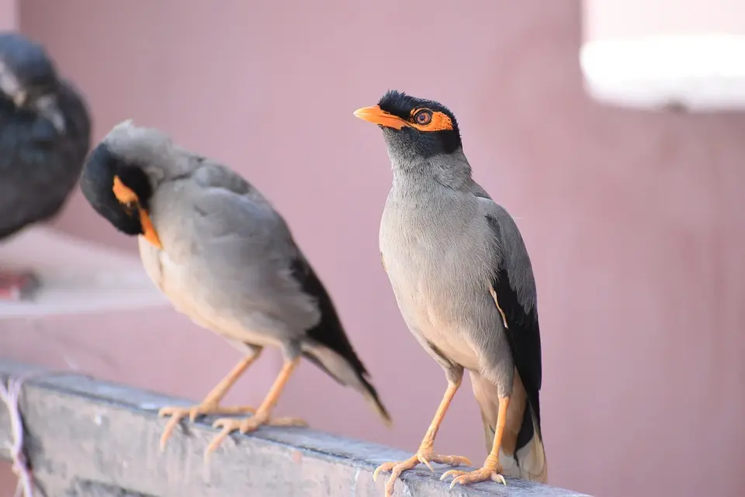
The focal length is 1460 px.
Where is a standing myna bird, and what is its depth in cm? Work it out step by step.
Pixel: (460, 287)
Opposite edges: (404, 94), (513, 476)
Span in pixels = sqrt((513 - 404)**2 + (476 - 94)**2) = 397 px
Real span ~ 19.0 cm
Distance = focal length * real span / span in pixels = 1460 * 19.0 / 397 = 69.9 cm
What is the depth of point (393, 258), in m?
0.700
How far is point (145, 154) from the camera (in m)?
0.812
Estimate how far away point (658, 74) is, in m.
0.964
